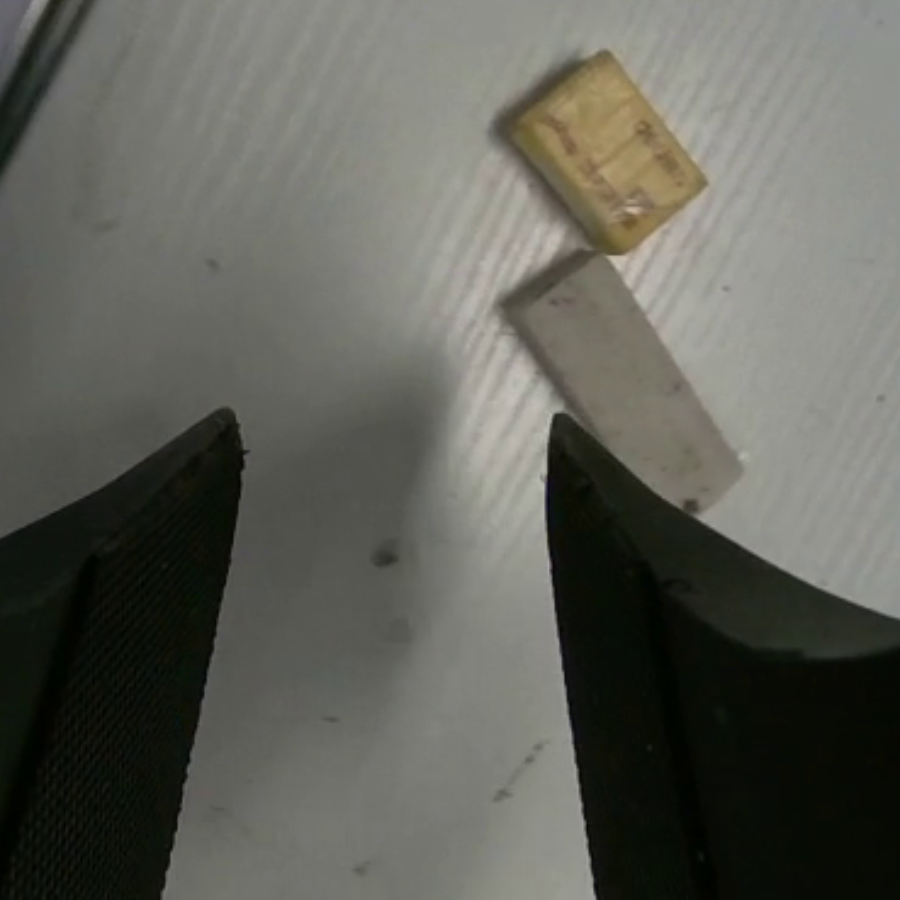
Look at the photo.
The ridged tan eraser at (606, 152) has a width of 3.3 cm.
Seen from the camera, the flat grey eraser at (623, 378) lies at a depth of 18.1 cm.
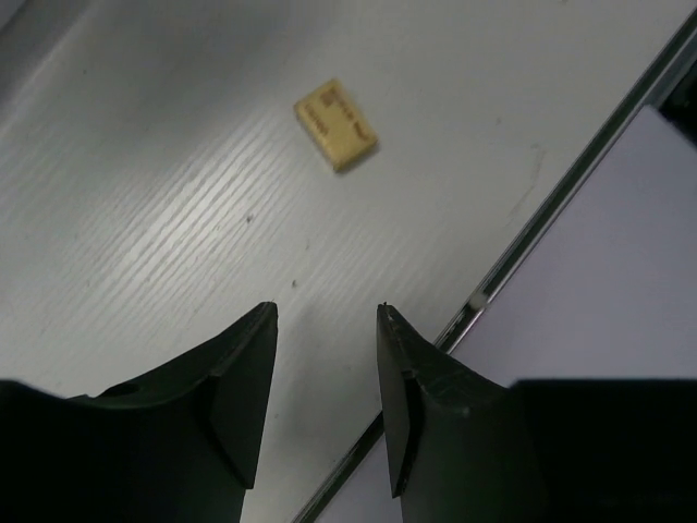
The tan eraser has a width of 2.3 cm.
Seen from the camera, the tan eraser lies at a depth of 18.0 cm.
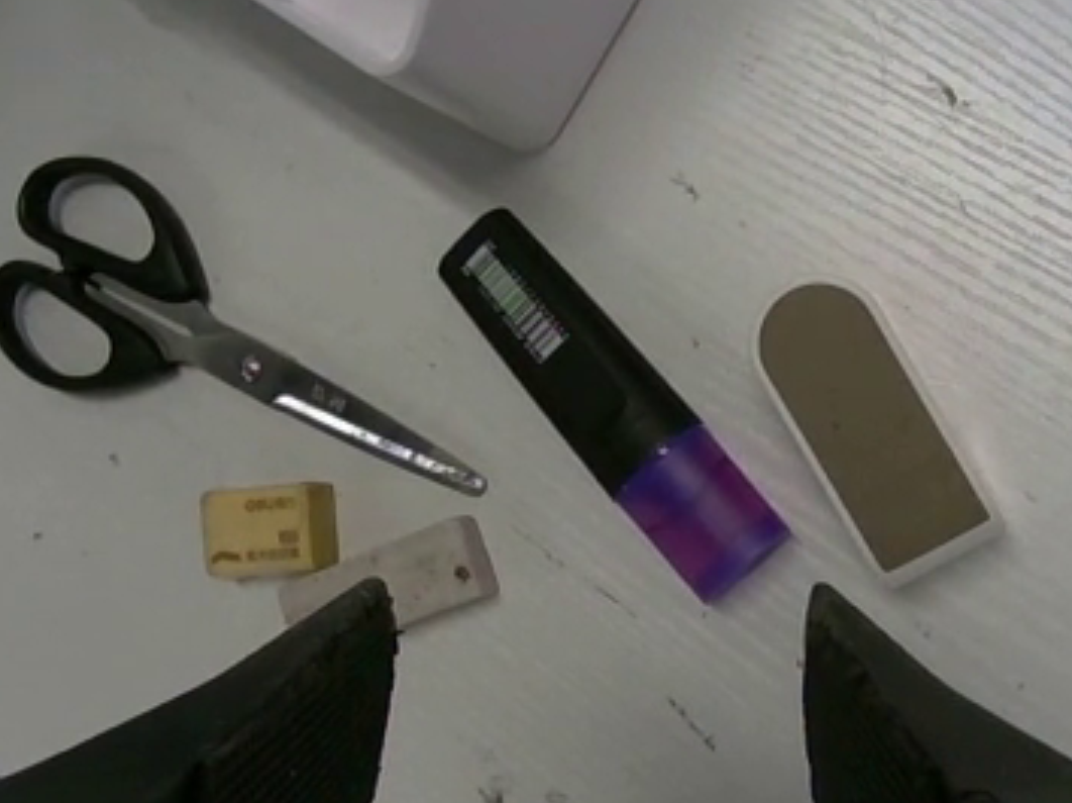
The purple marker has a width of 2.6 cm.
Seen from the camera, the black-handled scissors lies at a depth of 32.0 cm.
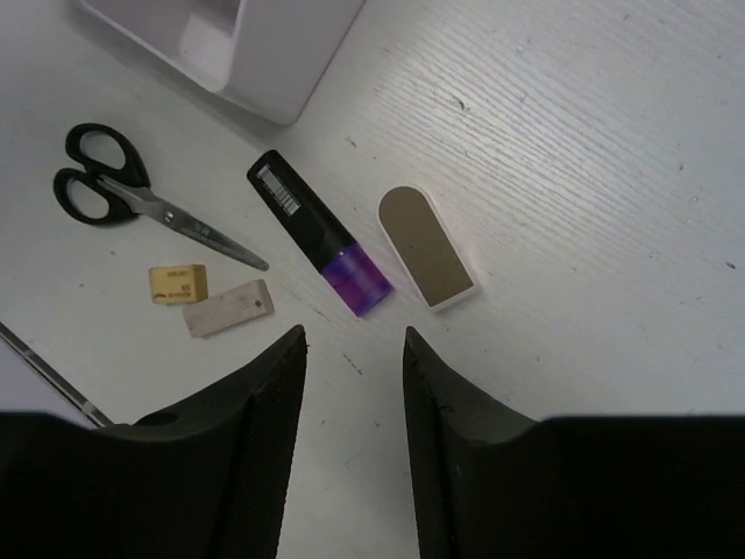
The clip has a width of 2.5 cm.
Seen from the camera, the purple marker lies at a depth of 24.8 cm.
